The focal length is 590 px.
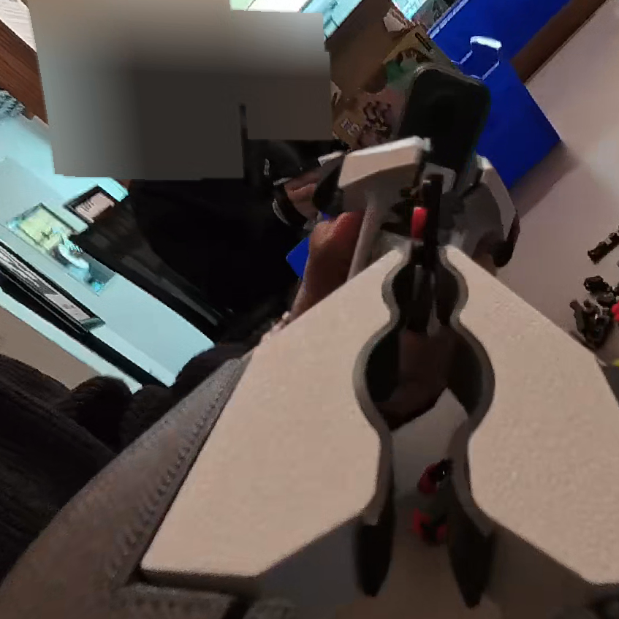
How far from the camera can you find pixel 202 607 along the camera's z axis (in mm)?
65

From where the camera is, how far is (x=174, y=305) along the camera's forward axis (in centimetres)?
148.1

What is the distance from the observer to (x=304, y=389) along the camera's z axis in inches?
3.58

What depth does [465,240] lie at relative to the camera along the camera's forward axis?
0.697 feet

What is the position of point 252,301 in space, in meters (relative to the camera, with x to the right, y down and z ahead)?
(-0.109, -0.018, 1.313)

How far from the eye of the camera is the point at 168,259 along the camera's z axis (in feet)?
4.70

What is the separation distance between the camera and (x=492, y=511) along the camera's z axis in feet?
0.22

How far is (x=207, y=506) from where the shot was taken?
0.08 metres

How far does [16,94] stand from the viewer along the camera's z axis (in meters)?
2.01

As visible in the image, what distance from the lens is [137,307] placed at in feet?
16.86
